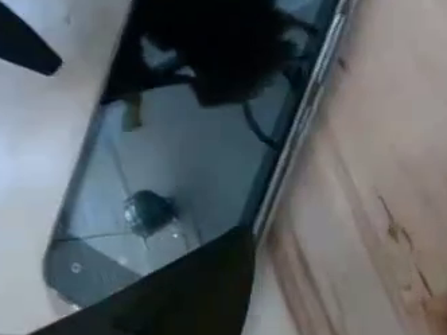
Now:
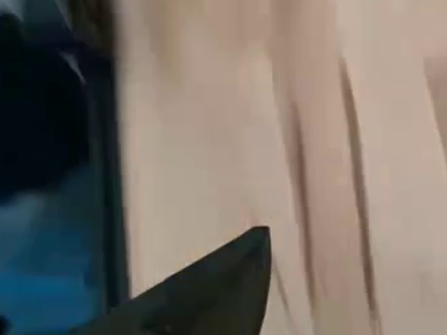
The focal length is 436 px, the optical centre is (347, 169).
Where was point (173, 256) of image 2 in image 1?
out of view
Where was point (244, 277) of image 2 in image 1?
on the gripper
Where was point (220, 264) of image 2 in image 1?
on the gripper
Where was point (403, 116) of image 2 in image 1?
out of view
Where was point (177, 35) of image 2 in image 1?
out of view
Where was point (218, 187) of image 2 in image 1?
out of view
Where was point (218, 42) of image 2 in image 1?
out of view
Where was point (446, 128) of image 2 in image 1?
out of view
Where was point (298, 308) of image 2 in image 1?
out of view
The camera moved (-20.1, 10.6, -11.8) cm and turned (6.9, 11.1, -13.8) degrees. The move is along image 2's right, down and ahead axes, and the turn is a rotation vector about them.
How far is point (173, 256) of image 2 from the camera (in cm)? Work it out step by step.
Match in image 1: out of view, so can't triangulate
Depth ~ 24.0 cm
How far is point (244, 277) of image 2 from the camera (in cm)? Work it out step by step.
Match in image 1: it moves with the camera, so can't triangulate
Depth ~ 7.8 cm
